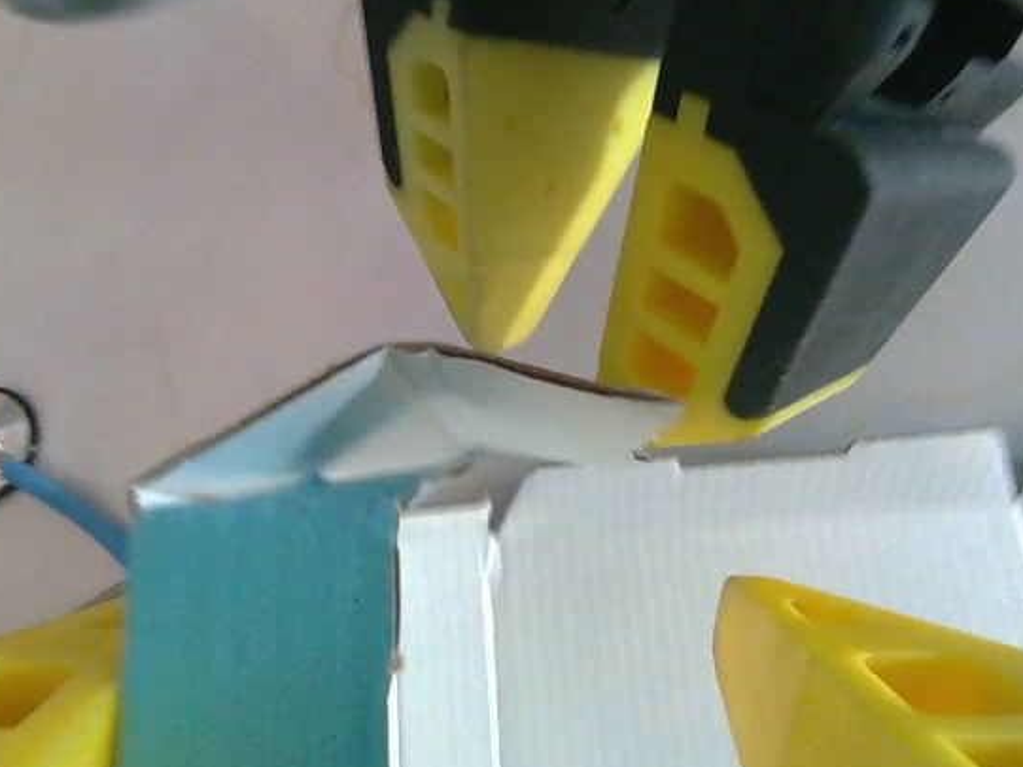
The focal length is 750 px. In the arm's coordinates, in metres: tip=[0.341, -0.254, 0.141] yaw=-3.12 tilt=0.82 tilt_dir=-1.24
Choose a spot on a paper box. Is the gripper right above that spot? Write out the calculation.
Paper box: at (316, 554)
Where the gripper would land: (471, 617)
Error right in the image ≈ -0.001 m
Error up in the image ≈ 0.006 m
Image right, in the arm's axes = (cos(yaw), sin(yaw)) = (cos(-3.12), sin(-3.12)) = (-1.000, -0.022)
Image up, in the arm's axes = (-sin(yaw), cos(yaw)) = (0.022, -1.000)
Move = error right × image right + error up × image up = -0.001 × (-1.000, -0.022) + 0.006 × (0.022, -1.000) = (0.001, -0.006) m
New position = tip + move = (0.341, -0.254) + (0.001, -0.006) = (0.342, -0.260) m
Distance to move = √(0.001² + (-0.006)²) = 0.006 m
Lined up (within 0.02 m)? 0.006 < 0.02, so yes
